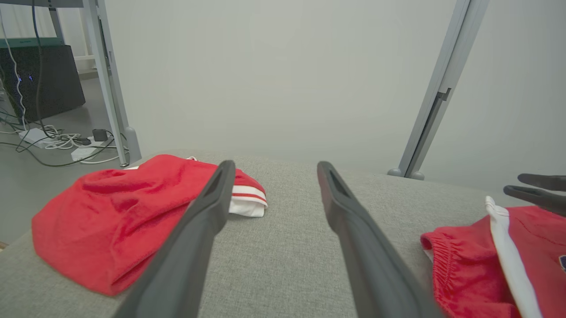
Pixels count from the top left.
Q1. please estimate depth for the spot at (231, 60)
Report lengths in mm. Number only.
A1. 629

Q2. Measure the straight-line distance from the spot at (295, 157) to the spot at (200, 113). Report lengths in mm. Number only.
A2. 351

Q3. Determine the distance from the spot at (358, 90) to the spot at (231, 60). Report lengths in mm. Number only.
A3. 375

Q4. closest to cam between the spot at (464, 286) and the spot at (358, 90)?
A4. spot at (464, 286)

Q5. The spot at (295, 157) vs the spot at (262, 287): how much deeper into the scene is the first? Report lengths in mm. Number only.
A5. 533

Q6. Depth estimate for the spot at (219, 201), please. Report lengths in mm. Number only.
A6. 81

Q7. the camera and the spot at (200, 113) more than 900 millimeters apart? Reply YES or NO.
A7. NO

